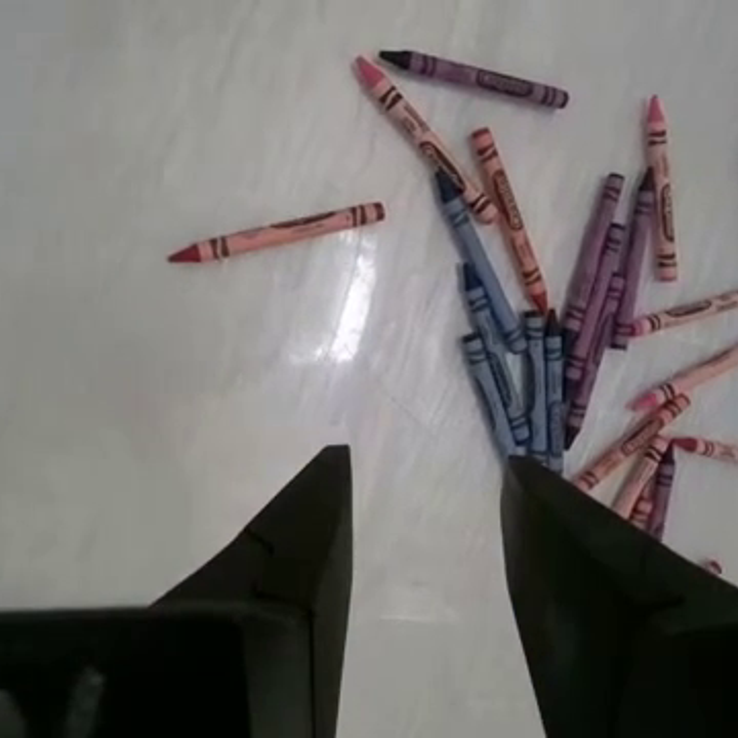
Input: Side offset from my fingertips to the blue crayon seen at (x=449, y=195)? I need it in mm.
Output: Approximately 27 mm to the right.
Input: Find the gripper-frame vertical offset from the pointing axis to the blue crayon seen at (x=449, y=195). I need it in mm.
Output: Move 26 mm up.
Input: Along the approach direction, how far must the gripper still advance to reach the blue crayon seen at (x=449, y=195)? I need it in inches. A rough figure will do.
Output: 8 in ahead.
